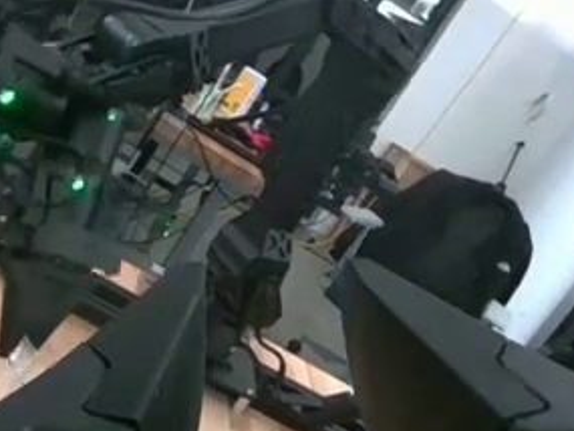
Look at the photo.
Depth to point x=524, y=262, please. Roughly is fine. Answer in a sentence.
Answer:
Point x=524, y=262 is at a depth of 280 cm.
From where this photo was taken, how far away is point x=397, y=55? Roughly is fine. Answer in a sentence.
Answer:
The distance between the camera and point x=397, y=55 comes out to 62 cm.
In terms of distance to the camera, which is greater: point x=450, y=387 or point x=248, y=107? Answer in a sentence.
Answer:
When point x=450, y=387 and point x=248, y=107 are compared by camera distance, the farther is point x=248, y=107.
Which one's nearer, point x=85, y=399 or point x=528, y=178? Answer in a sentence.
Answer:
From the camera's viewpoint, the closer of point x=85, y=399 and point x=528, y=178 is point x=85, y=399.
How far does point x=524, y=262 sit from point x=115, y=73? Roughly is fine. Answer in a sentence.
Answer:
Measured point to point, point x=115, y=73 and point x=524, y=262 are 260 cm apart.
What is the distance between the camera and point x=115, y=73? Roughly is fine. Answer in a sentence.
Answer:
The camera sees point x=115, y=73 at a depth of 46 cm.
